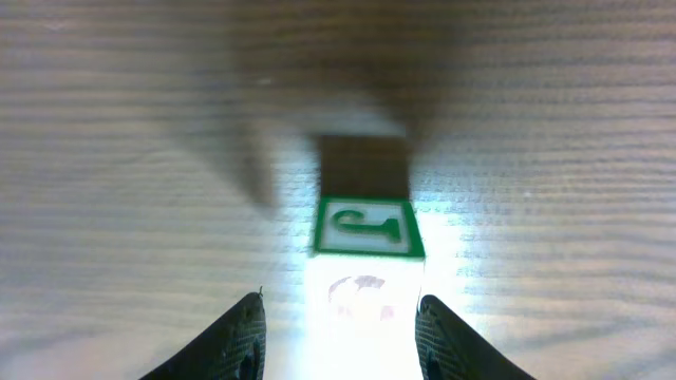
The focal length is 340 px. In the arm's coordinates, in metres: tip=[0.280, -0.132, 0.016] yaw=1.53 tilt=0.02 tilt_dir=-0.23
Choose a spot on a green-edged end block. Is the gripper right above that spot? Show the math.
Green-edged end block: pixel (364, 226)
Going straight down, the gripper lands at: (337, 312)
Error right in the image ≈ 0.007 m
Error up in the image ≈ 0.021 m
Image right, in the arm's axes = (cos(yaw), sin(yaw)) = (cos(1.53), sin(1.53)) = (0.041, 0.999)
Image up, in the arm's axes = (-sin(yaw), cos(yaw)) = (-0.999, 0.041)
Move = error right × image right + error up × image up = 0.007 × (0.041, 0.999) + 0.021 × (-0.999, 0.041) = (-0.021, 0.008) m
Target = tip + move = (0.280, -0.132) + (-0.021, 0.008) = (0.259, -0.124) m
Length of the move = √((-0.021)² + 0.008²) = 0.022 m
Lined up (within 0.02 m)? 0.022 ≥ 0.02, so no
